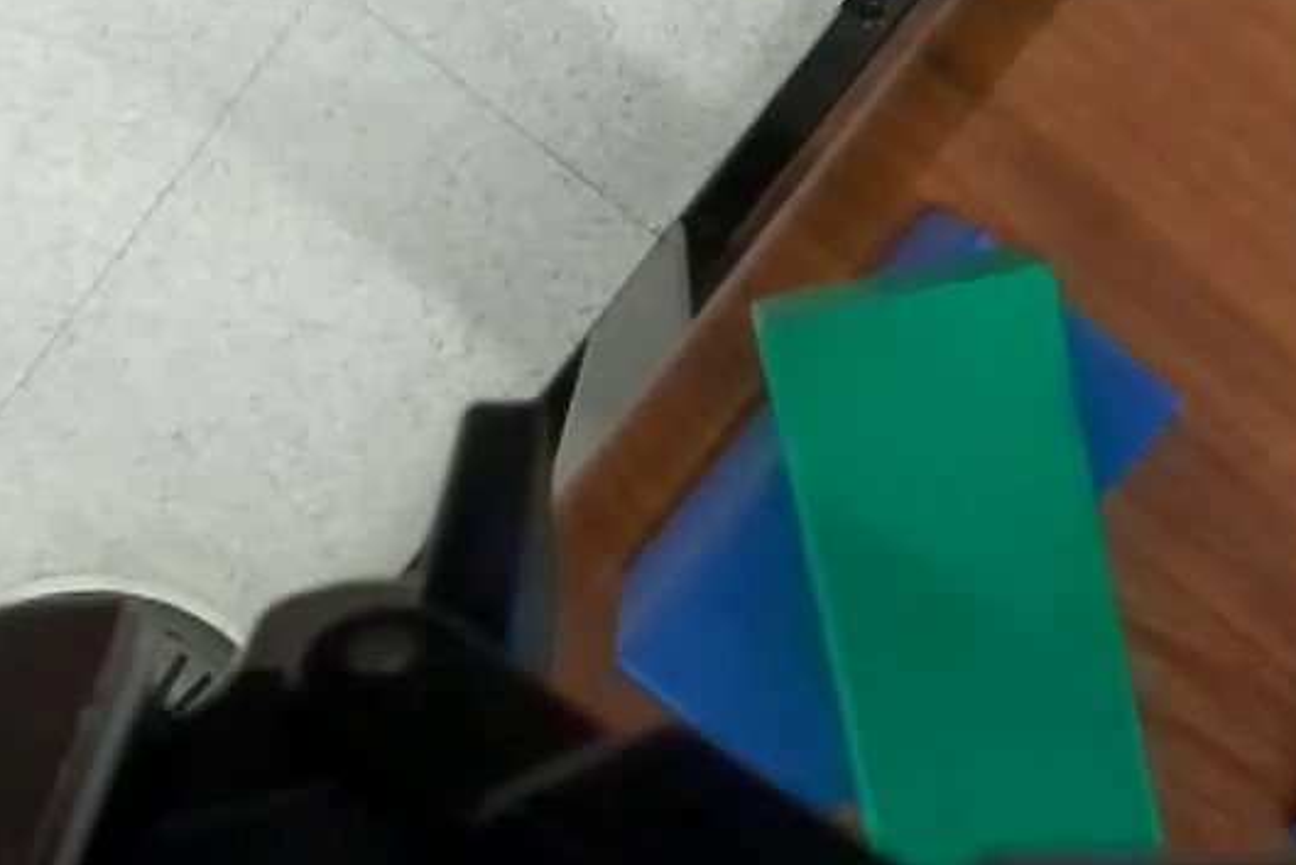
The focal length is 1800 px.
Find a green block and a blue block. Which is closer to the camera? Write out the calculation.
Green block: at (907, 361), depth ≈ 16.3 cm
Blue block: at (723, 643), depth ≈ 18.7 cm
Compare the depths: 16.3 < 18.7
Closer to the camera: green block
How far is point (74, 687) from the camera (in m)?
0.106
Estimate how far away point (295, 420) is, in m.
0.983
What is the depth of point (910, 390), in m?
0.163
